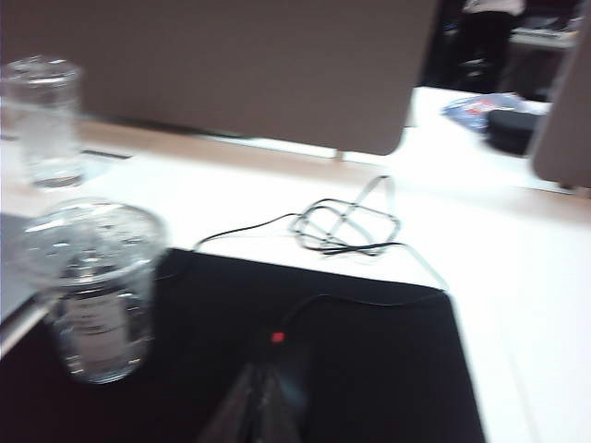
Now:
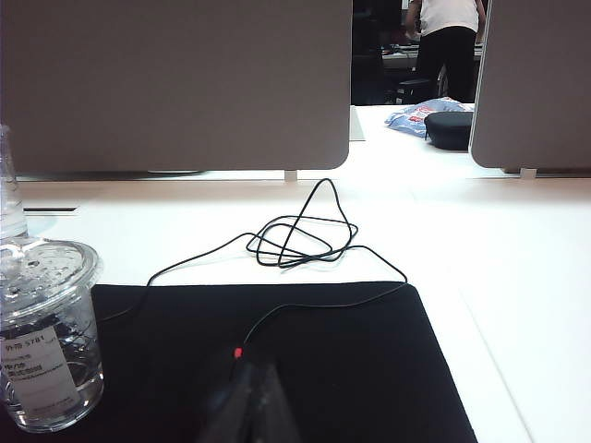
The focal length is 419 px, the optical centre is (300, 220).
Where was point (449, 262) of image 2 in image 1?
[490, 276]
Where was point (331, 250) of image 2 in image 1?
[373, 244]
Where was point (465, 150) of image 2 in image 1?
[520, 155]
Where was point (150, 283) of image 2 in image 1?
[197, 249]
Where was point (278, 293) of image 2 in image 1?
[318, 280]
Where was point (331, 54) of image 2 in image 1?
[405, 39]
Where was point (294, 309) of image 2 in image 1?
[332, 300]
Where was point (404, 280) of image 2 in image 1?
[443, 287]
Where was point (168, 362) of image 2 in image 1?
[210, 332]
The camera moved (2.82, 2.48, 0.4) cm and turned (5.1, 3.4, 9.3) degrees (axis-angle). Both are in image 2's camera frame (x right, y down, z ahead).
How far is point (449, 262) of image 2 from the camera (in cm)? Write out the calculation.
Same point in image 1: (490, 276)
Lens distortion: small
With the camera's turn undone = (490, 276) rotated by (-5.1, -3.4, -9.3) degrees = (472, 283)
Parallax in x = 472 - 449 = 23 px
Pixels from centre = 472 - 300 = 172 px
Depth = (focal length · move right - pixels from centre · move ahead) / parallax = (419 · 2.82 - 172 · 0.4) / 23 = (1181.58 - 68.8) / 23 = 1112.78 / 23 = 48.4 cm
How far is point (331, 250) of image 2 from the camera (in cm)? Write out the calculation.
Same point in image 1: (373, 244)
Lens distortion: small
With the camera's turn undone = (373, 244) rotated by (-5.1, -3.4, -9.3) degrees = (354, 271)
Parallax in x = 354 - 331 = 23 px
Pixels from centre = 354 - 300 = 54 px
Depth = (focal length · move right - pixels from centre · move ahead) / parallax = (419 · 2.82 - 54 · 0.4) / 23 = (1181.58 - 21.6) / 23 = 1159.98 / 23 = 50.4 cm
